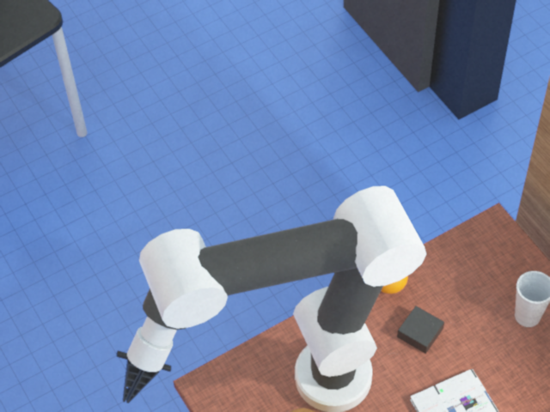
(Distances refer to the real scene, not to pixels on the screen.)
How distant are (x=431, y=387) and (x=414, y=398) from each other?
3.9cm

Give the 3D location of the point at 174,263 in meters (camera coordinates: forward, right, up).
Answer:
(1.953, -0.154, -0.087)

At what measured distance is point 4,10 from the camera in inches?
123.84

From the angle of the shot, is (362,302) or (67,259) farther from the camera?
(67,259)

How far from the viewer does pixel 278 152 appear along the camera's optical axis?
3452 mm

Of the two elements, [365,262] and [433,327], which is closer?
[365,262]

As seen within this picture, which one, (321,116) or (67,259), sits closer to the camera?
(67,259)

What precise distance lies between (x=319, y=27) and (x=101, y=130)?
27.77 inches

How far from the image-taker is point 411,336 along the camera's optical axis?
7.696 feet

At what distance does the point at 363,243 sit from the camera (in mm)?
1936

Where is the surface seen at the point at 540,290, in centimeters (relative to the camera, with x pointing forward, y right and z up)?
(235.6, 49.1, -15.6)

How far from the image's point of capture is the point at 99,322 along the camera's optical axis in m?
3.172

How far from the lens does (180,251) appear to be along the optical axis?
6.445ft

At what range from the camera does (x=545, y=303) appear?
90.48 inches

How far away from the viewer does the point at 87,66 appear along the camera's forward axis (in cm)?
364.1

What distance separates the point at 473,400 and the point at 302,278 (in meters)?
0.499

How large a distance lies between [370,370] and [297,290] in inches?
36.01
